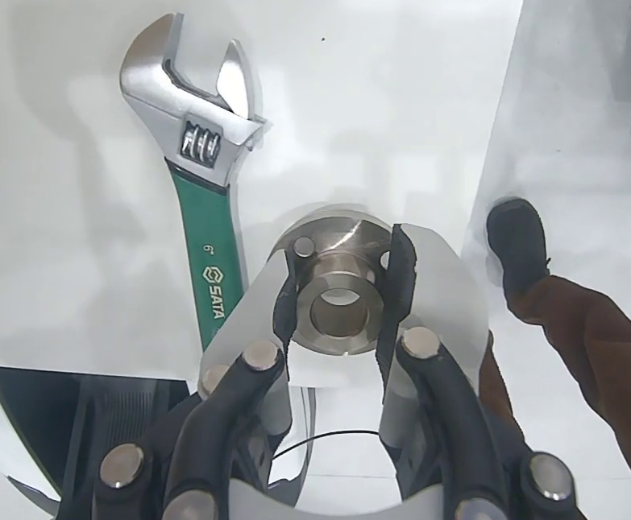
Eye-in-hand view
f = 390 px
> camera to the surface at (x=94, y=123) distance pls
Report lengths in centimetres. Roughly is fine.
approximately 13 centimetres
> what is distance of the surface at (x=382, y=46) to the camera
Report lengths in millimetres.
approximately 115 millimetres
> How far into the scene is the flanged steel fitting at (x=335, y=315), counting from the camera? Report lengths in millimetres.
approximately 122 millimetres
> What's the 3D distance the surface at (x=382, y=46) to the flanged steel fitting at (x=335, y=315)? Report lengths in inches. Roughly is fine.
approximately 3 inches
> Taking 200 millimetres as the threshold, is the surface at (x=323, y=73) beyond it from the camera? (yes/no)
no
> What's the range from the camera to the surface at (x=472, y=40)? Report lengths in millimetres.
approximately 111 millimetres
